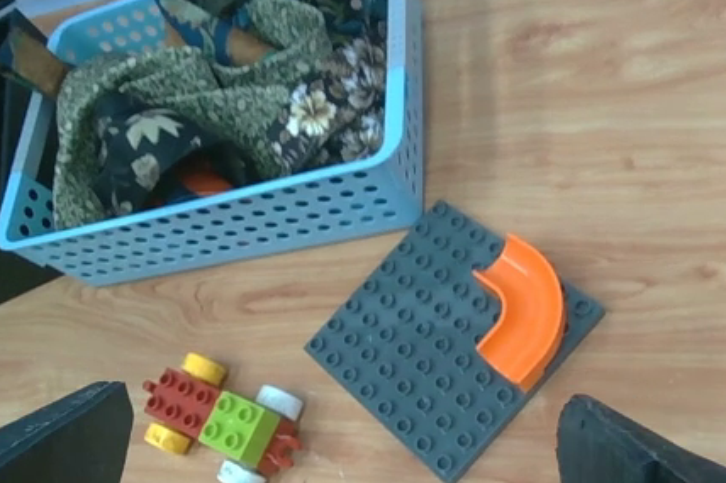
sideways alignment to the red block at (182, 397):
0.11 m to the left.
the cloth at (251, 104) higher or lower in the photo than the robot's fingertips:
Higher.
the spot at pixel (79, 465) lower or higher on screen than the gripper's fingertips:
Lower.
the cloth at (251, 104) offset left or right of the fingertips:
0.07 m to the left.
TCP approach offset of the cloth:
0.30 m.
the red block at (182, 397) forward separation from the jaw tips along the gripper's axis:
0.16 m.
